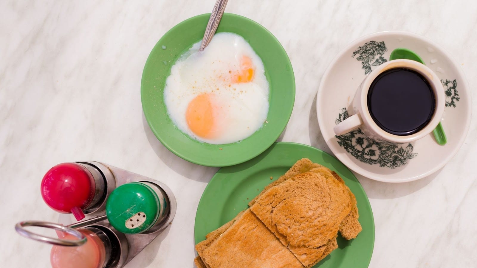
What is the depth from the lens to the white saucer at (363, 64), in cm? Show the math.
Edge pixels: (316, 106), (471, 106)
Real size parallel to the image plane ≈ 14.4 cm
Size in the image = 471 - 316 = 155 px
Focal length ≈ 650 px
Depth = focal length × real size / size in the image = 650 × 14.4 / 155 = 60.4 cm
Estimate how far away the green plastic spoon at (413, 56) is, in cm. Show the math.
Edge pixels: (394, 49), (446, 143)
Real size parallel to the image plane ≈ 9.9 cm
Size in the image = √((446 - 394)² + (143 - 49)²) = 107 px
Depth = focal length × real size / size in the image = 650 × 9.9 / 107 = 60.1 cm
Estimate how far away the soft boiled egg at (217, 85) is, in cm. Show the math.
Edge pixels: (217, 33), (217, 144)
Real size parallel to the image plane ≈ 10.6 cm
Size in the image = 144 - 33 = 111 px
Depth = focal length × real size / size in the image = 650 × 10.6 / 111 = 62.1 cm
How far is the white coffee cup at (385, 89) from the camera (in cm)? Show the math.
Edge pixels: (333, 127), (436, 127)
Real size parallel to the image plane ≈ 8.8 cm
Size in the image = 436 - 333 = 103 px
Depth = focal length × real size / size in the image = 650 × 8.8 / 103 = 55.5 cm
